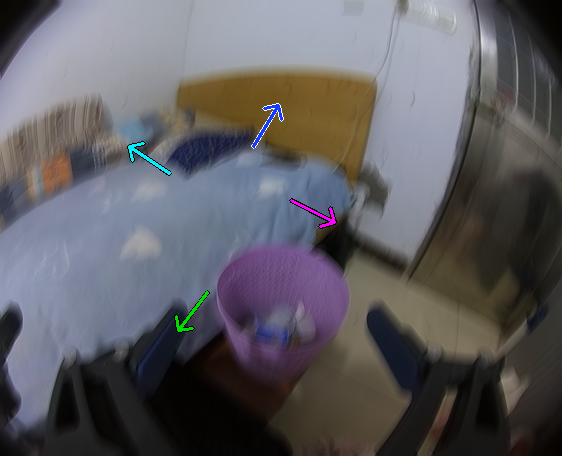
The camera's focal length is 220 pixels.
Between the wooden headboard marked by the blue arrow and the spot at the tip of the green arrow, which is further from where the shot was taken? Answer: The wooden headboard marked by the blue arrow is farther.
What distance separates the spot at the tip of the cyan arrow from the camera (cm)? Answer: 79.6 centimetres, roughly.
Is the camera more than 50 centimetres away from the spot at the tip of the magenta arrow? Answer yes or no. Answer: Yes.
